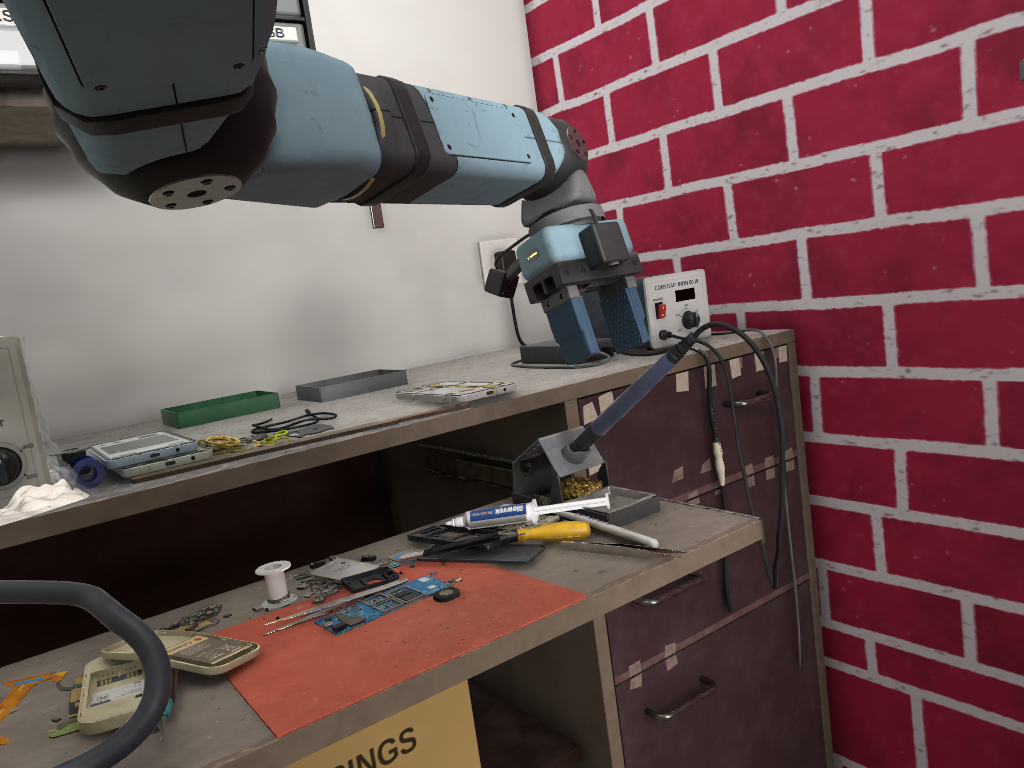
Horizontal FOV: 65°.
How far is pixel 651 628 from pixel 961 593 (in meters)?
0.399

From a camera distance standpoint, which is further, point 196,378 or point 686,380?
point 196,378

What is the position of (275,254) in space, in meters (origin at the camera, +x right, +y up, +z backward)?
(-0.358, 0.196, -1.208)

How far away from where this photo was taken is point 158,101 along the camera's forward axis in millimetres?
296

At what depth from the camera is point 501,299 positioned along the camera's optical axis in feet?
4.761

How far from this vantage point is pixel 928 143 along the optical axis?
0.937m

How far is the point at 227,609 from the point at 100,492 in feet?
0.467

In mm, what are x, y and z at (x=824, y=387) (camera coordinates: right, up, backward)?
(434, -5, -1110)

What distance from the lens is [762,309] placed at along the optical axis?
1168 millimetres

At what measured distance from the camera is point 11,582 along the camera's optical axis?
1.592ft

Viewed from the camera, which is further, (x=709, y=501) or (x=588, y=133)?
(x=588, y=133)

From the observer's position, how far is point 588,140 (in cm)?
139.3

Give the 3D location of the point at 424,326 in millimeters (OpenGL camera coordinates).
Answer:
(-149, 98, -1360)

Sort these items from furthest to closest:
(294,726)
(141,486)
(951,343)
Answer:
(951,343), (141,486), (294,726)

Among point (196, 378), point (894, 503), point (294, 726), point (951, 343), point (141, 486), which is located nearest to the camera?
point (294, 726)

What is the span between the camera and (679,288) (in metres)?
1.116

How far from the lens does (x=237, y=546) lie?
1175 millimetres

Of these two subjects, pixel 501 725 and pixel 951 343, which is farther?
pixel 501 725

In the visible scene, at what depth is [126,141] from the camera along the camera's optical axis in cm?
32.1

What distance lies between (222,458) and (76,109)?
0.463m

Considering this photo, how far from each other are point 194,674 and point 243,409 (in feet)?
1.744

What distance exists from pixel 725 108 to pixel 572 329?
0.642 metres

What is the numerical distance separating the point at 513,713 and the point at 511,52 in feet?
3.645
